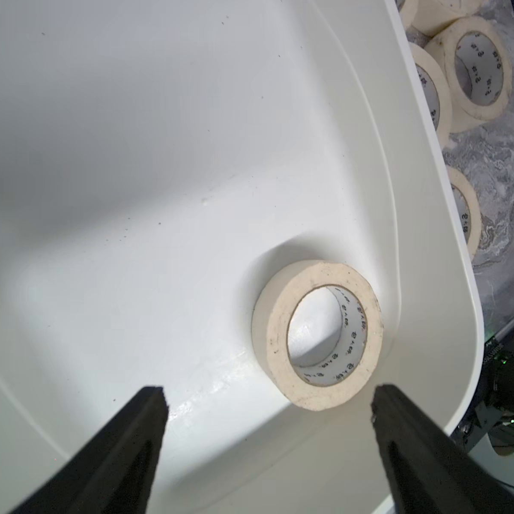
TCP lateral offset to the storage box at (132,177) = 107 millimetres left
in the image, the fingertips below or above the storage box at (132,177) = below
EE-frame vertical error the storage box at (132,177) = 28 millimetres up
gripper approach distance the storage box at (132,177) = 158 millimetres
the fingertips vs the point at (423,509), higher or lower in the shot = higher
